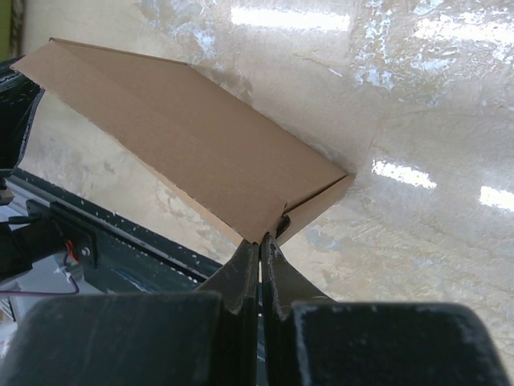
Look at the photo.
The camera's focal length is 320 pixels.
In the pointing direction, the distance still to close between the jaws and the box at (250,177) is 1.3 inches.
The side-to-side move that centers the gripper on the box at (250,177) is 0.2 inches to the left.
